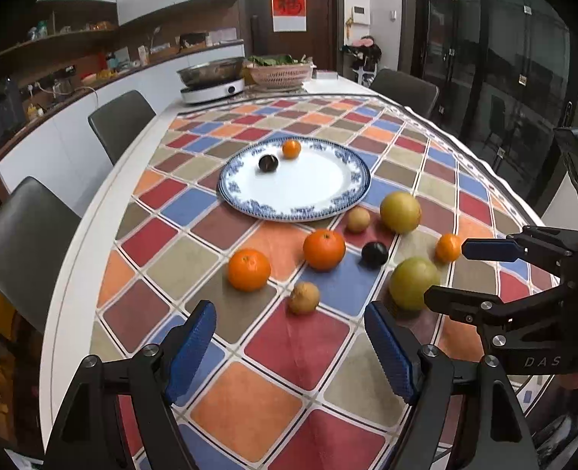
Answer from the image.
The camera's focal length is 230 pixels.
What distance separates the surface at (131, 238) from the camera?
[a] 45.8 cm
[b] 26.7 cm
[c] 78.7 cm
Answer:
b
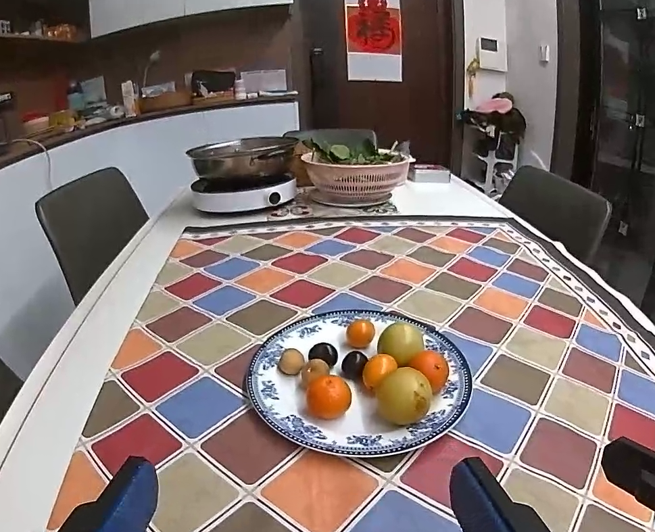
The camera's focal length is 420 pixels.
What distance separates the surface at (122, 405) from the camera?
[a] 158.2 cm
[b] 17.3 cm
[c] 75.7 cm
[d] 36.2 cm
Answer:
d
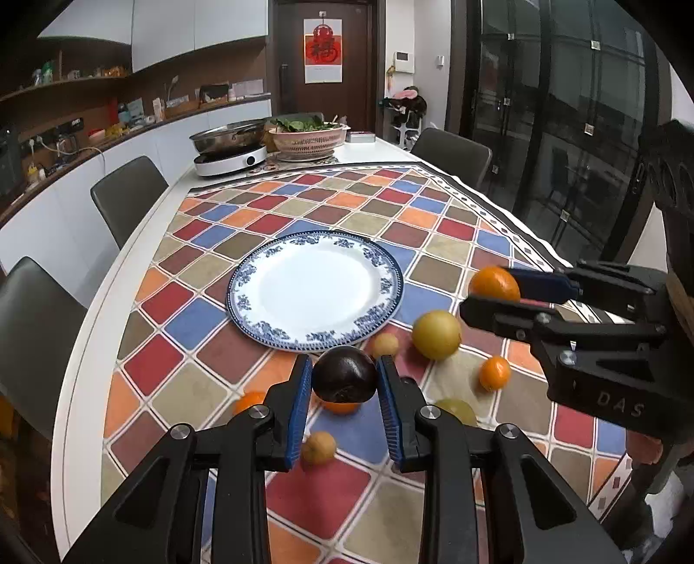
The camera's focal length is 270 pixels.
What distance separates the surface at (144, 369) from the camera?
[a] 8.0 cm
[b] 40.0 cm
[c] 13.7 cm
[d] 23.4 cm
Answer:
d
